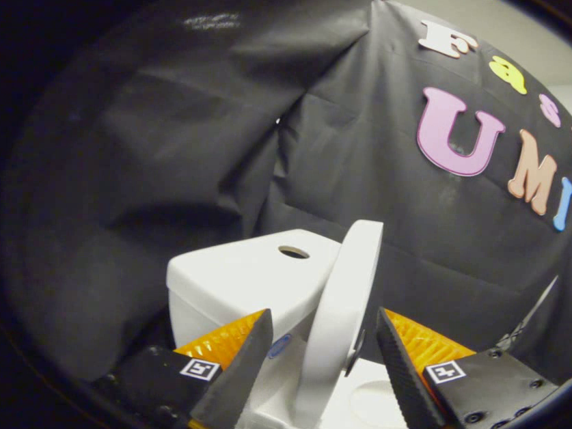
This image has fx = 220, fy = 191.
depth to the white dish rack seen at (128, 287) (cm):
no white dish rack in view
